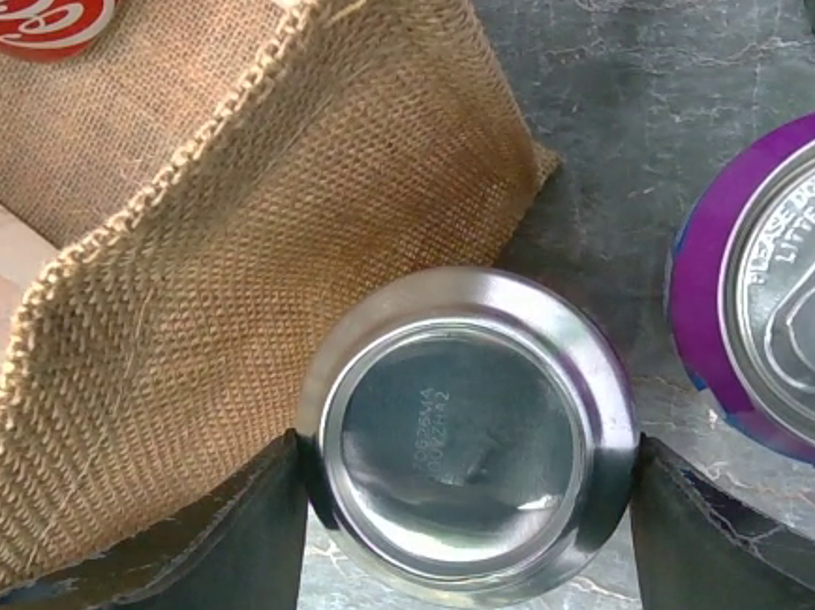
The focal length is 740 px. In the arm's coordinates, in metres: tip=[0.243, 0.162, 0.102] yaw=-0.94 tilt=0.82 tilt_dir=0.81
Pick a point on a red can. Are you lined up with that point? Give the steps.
Red can: at (468, 434)
Going straight down, the gripper lands at: (471, 464)
Offset right in the image ≈ 0.003 m
Offset up in the image ≈ 0.010 m
Image right, in the arm's axes = (cos(yaw), sin(yaw)) = (cos(-0.94), sin(-0.94)) = (0.590, -0.808)
Image up, in the arm's axes = (-sin(yaw), cos(yaw)) = (0.808, 0.590)
Move = offset right * image right + offset up * image up = 0.003 * (0.590, -0.808) + 0.010 * (0.808, 0.590) = (0.010, 0.003) m
Target = tip + move = (0.243, 0.162) + (0.010, 0.003) = (0.253, 0.165) m
Distance to move = sqrt(0.010^2 + 0.003^2) = 0.010 m
Lined up (within 0.02 m)? 0.010 < 0.02, so yes
